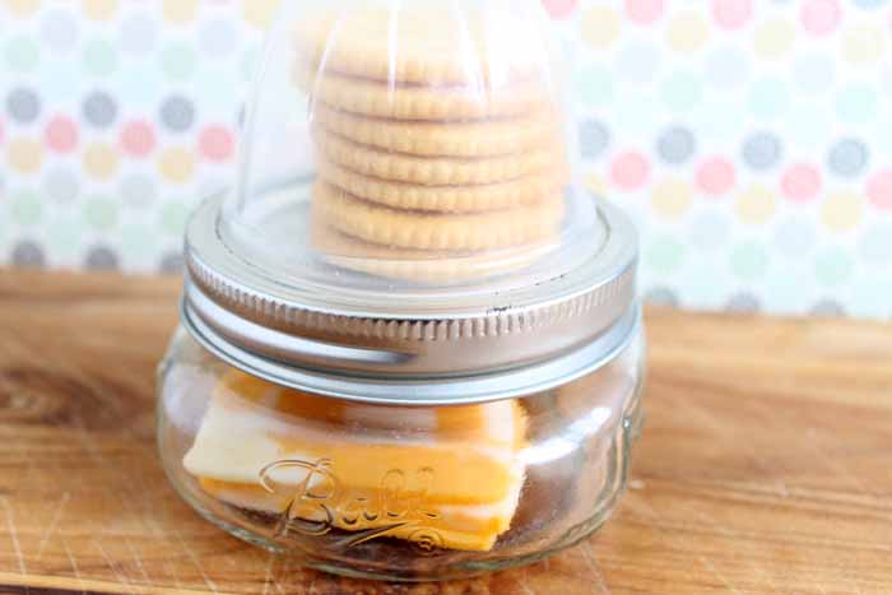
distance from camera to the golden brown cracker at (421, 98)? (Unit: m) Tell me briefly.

0.291 m or so.

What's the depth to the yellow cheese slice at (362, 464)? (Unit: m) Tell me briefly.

About 0.288 m.

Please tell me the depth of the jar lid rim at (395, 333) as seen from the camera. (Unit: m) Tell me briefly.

0.284 m.

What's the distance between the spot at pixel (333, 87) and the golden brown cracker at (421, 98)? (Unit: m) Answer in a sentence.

My estimate is 0.021 m.

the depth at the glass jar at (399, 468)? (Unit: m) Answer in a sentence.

The depth is 0.288 m.

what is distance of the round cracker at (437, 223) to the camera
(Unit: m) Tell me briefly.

Somewhere near 0.295 m.

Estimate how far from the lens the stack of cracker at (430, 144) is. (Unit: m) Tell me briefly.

0.291 m from the camera.

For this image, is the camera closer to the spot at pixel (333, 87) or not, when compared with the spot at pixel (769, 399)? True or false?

True.

